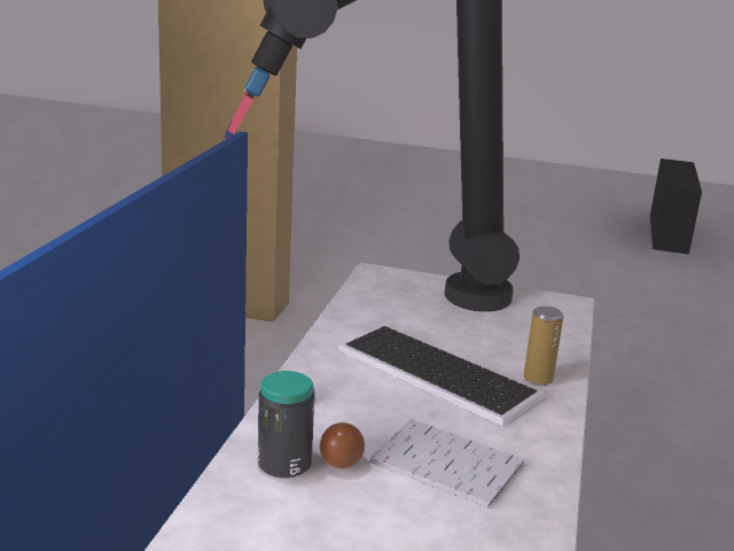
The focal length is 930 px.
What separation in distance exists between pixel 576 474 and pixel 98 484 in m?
0.828

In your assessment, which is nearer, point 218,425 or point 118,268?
point 118,268

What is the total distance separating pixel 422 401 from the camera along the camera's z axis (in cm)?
155.5

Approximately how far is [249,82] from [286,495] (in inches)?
28.57

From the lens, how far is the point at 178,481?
78.64 inches

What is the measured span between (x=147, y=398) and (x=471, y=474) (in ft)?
2.360

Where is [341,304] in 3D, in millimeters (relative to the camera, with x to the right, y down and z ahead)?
(-53, 60, 1895)

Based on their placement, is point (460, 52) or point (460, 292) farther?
point (460, 292)

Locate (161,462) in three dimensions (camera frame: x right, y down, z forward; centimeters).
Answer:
(-42.0, 38.1, 189.0)

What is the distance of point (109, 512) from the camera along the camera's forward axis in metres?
1.693

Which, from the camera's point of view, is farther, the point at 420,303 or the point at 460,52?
the point at 420,303

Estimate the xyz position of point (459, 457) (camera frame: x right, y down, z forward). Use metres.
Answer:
(0.138, 0.273, 1.388)

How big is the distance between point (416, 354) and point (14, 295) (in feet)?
2.317

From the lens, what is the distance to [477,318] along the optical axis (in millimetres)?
1874

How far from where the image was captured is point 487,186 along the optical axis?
1.825 metres

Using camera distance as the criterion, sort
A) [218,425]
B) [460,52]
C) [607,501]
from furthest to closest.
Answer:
1. [607,501]
2. [218,425]
3. [460,52]

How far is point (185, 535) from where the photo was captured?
1.199m

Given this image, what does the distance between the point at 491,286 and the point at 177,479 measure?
788mm

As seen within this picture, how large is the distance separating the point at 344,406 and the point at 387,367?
14.1cm

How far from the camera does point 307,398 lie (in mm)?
1298

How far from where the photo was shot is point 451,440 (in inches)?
56.34

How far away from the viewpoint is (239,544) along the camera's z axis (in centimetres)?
118.9

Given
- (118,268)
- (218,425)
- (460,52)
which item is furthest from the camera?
(218,425)
